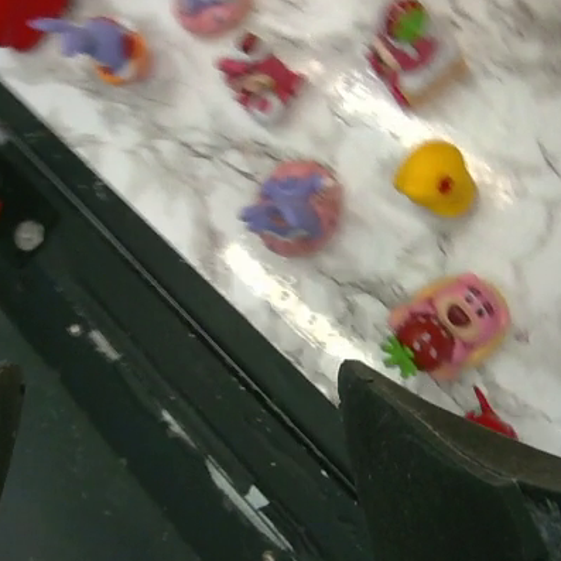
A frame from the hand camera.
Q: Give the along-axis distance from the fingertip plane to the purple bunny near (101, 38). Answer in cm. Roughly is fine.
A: Close to 30 cm.
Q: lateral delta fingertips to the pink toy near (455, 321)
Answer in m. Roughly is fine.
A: Should be 0.14 m to the right.
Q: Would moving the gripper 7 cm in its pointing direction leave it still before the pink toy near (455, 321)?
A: yes
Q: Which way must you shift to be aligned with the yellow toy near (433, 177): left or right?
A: Right, no doubt.
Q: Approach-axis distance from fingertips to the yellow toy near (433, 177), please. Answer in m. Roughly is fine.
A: About 0.15 m along the axis.
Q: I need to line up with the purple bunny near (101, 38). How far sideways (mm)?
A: 60 mm to the left to line up with the purple bunny near (101, 38).
